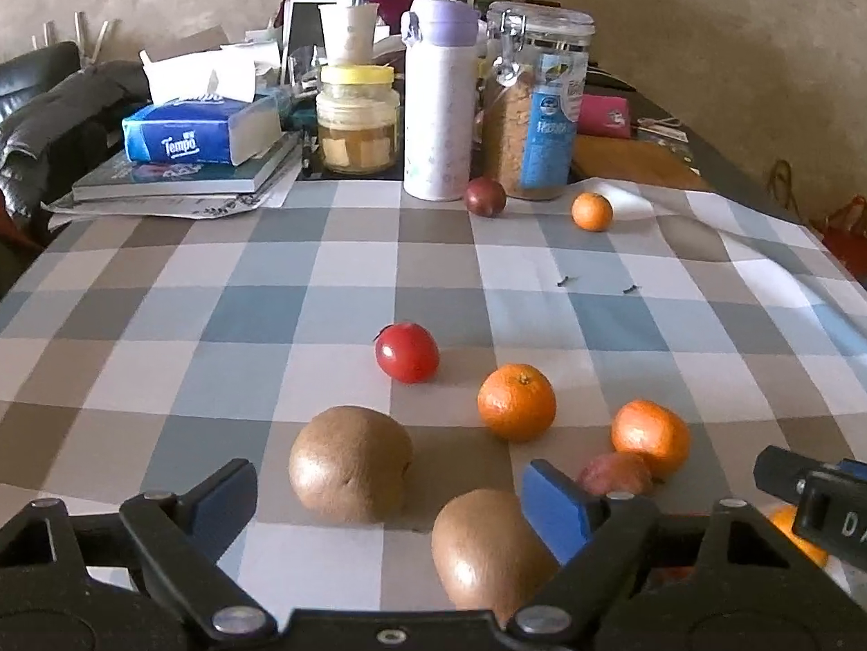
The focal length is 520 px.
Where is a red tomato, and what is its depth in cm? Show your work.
Location: (407, 351)
Opposite edges: (401, 322), (412, 384)
Apparent size = √((412 - 401)² + (384 - 322)²) = 63 px
Real size ≈ 3.6 cm
Distance from the camera = focal length × real size / apparent size = 520 × 3.6 / 63 = 29.7 cm
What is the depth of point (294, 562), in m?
0.219
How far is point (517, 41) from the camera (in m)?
0.387
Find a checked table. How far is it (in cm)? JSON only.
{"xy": [181, 338], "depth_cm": 33.5}
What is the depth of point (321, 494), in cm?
21.4
